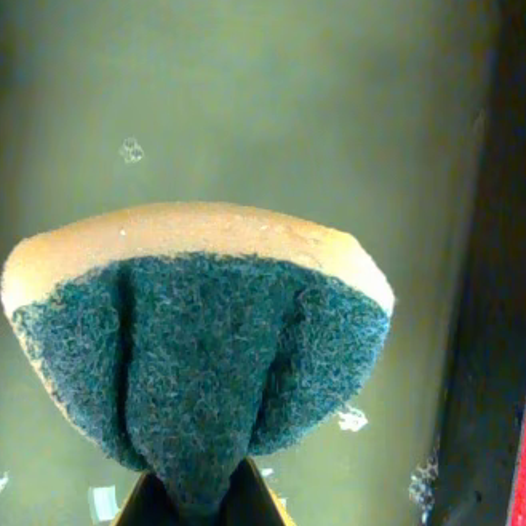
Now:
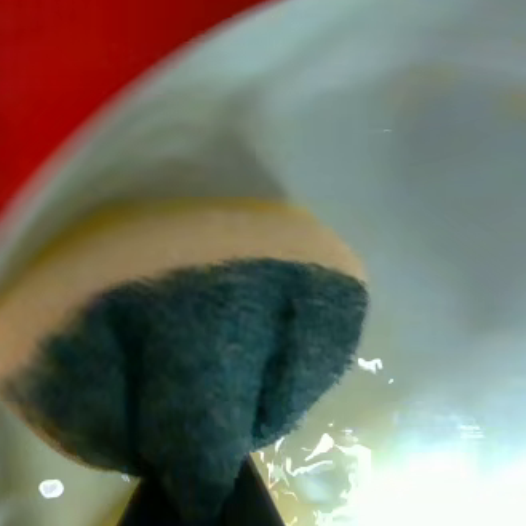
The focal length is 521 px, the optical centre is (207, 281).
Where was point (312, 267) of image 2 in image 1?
moved
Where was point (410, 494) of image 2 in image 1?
out of view
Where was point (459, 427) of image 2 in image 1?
out of view
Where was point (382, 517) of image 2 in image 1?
out of view
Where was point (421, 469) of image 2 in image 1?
out of view
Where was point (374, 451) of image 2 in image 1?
out of view
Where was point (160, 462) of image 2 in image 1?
on the gripper
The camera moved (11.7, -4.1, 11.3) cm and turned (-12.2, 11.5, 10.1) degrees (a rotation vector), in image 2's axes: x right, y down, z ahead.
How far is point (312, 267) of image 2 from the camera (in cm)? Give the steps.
Match in image 1: it moved, so can't triangulate
Depth ≈ 9.3 cm
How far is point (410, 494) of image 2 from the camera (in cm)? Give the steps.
Match in image 1: out of view, so can't triangulate
Depth ≈ 11.3 cm
